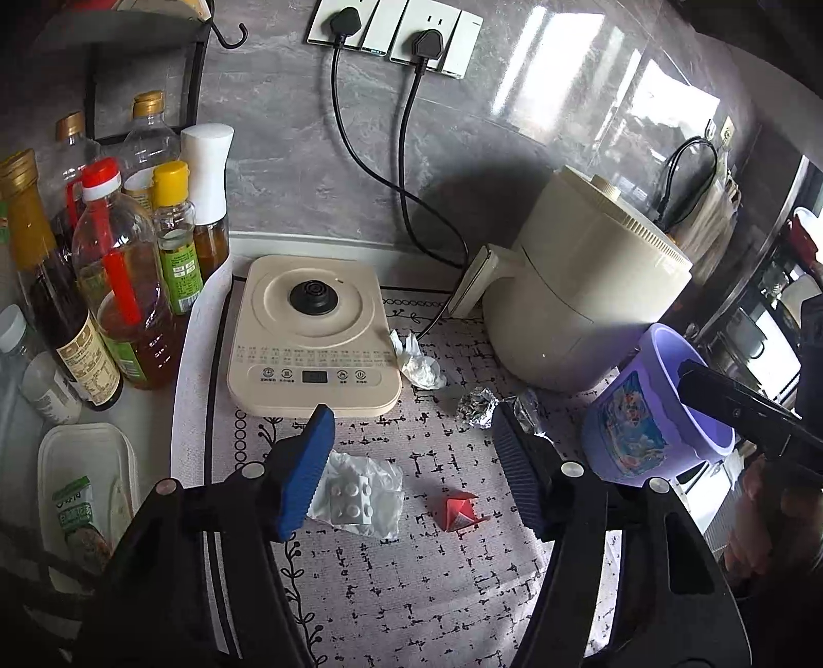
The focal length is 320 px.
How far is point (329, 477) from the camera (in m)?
0.235
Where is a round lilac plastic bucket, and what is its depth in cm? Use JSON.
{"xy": [641, 434], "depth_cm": 26.0}
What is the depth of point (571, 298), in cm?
30.8
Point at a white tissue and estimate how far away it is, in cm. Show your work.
Pixel: (421, 369)
Endpoints: (391, 333), (438, 389)
Size in the image = sqrt((438 - 391)**2 + (389 - 333)**2) = 73 px
Real size ~ 8.0 cm
Depth = focal length * real size / size in the image = 320 * 8.0 / 73 = 35.1 cm
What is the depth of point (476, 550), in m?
0.236
